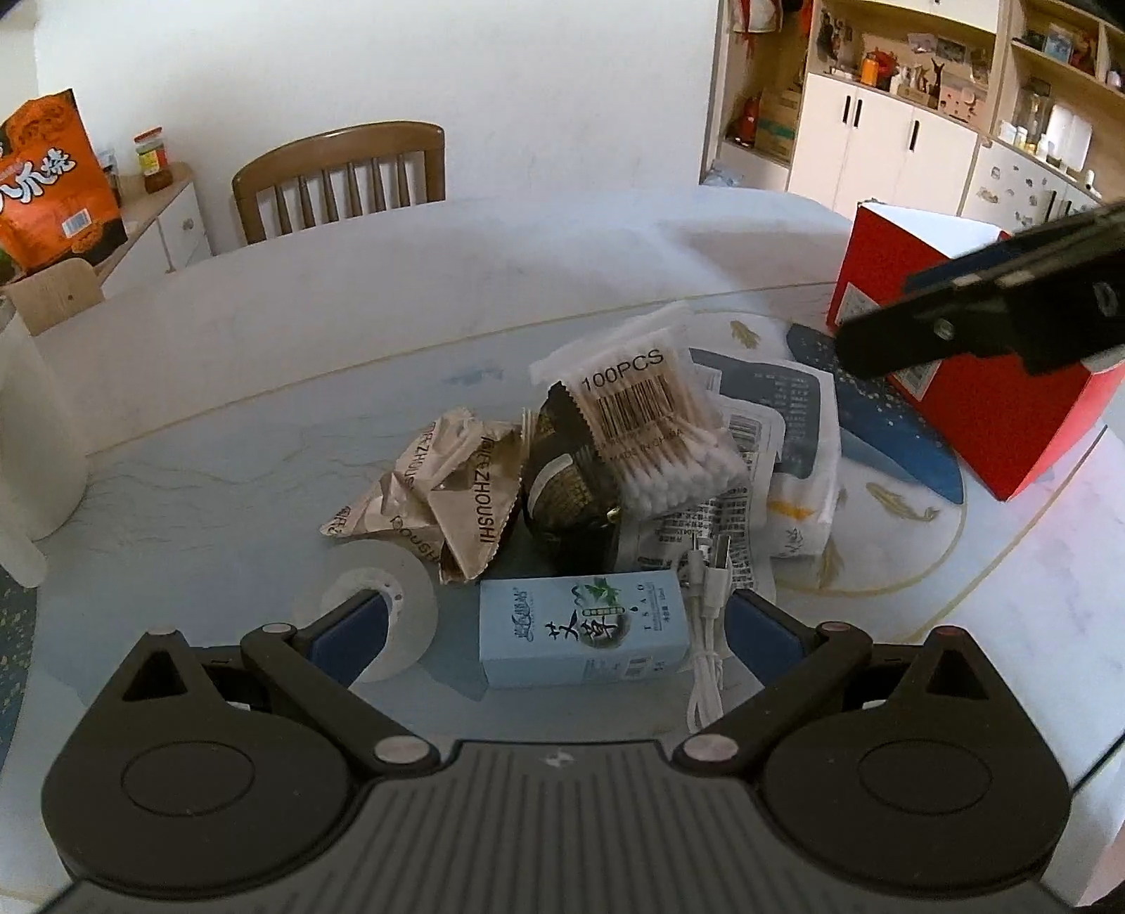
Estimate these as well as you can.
Query: Looking at a transparency of this image from its reverse side, is the tall red cardboard box at (1005,420) to the right or left?
A) left
B) right
Result: A
Query: Is the horizontal gap from the tall red cardboard box at (1005,420) to the right edge bigger than half the image width?
A) no
B) yes
Result: A
